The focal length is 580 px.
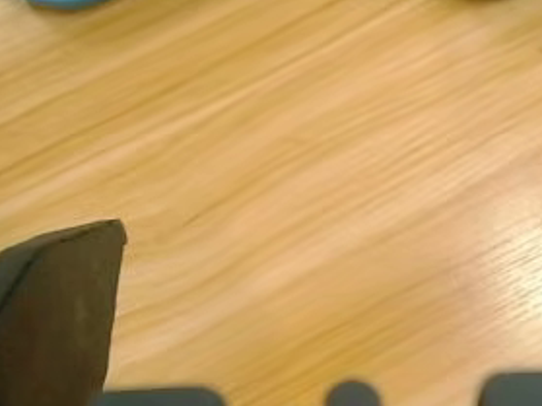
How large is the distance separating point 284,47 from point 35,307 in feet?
0.725

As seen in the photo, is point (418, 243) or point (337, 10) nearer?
point (418, 243)

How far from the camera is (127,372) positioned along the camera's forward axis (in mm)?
264

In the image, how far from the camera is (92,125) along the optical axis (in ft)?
0.941

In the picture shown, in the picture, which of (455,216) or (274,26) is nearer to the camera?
(455,216)

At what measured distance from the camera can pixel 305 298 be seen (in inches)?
10.44

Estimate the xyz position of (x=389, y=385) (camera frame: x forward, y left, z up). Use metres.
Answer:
(0.255, -0.054, -0.084)

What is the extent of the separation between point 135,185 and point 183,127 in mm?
36

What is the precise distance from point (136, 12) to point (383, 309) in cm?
18.4

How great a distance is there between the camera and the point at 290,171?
277 millimetres

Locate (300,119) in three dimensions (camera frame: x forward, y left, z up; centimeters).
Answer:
(28.1, -1.4, 4.0)

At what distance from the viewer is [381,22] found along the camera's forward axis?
0.945 feet

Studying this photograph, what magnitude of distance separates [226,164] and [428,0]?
0.128m

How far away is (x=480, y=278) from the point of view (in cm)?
26.2

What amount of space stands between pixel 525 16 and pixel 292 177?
0.463 ft

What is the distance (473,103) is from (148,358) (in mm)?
195

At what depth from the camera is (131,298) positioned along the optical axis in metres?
0.270

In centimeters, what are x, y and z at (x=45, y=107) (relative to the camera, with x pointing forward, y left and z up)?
(28.9, 10.4, 4.3)

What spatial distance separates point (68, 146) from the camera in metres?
0.285

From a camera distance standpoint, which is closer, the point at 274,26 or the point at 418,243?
the point at 418,243

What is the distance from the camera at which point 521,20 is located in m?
0.284
